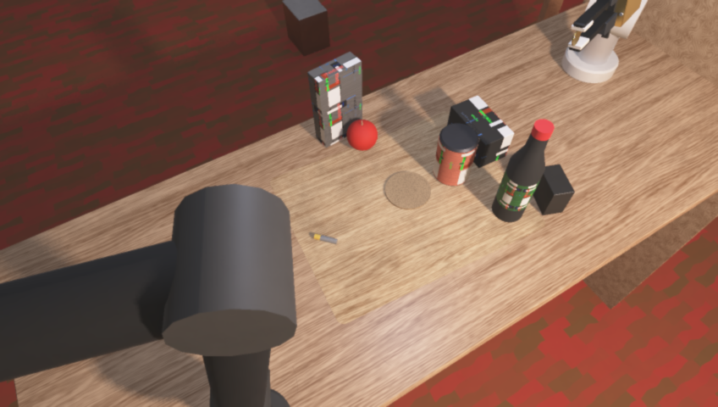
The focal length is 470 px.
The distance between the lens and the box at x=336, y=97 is ninety-one centimetres.
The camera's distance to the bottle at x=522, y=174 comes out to seventy-seven centimetres.
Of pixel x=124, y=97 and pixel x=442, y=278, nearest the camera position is pixel x=442, y=278.
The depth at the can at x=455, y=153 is eighty-six centimetres.
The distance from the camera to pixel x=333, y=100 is ninety-one centimetres.
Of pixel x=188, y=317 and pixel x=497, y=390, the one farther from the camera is pixel x=497, y=390.
